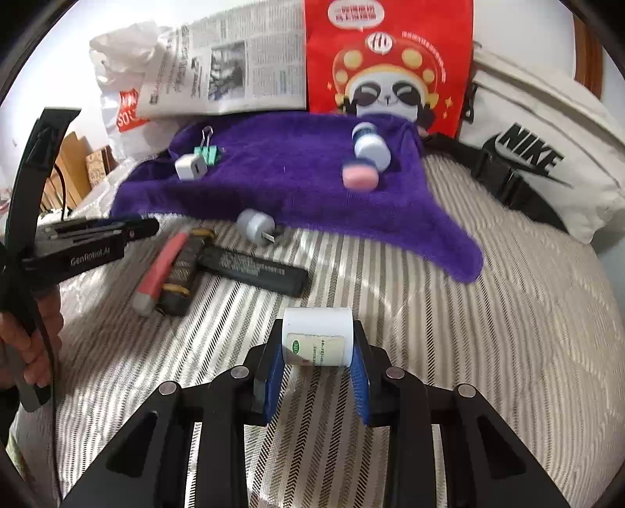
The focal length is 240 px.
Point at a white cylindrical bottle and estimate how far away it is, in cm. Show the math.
Position in the image: (317, 335)
Edge pixels: (281, 337), (353, 337)
Apparent size = 353 - 281 = 72 px
Actual size ≈ 3.0 cm
Depth = focal length · actual size / apparent size = 240 · 3.0 / 72 = 10.0 cm
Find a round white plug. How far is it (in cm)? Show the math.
Position in the image: (256, 224)
Edge pixels: (247, 241), (266, 214)
Apparent size = √((266 - 247)² + (241 - 214)²) = 33 px
Actual size ≈ 2.4 cm
Depth = focal length · actual size / apparent size = 240 · 2.4 / 33 = 17.5 cm
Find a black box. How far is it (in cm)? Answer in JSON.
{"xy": [254, 269], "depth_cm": 15.3}
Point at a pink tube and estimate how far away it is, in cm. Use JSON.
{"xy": [160, 269], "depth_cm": 15.4}
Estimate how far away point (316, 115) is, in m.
0.29
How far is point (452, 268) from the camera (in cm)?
15.1
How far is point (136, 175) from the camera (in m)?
0.23
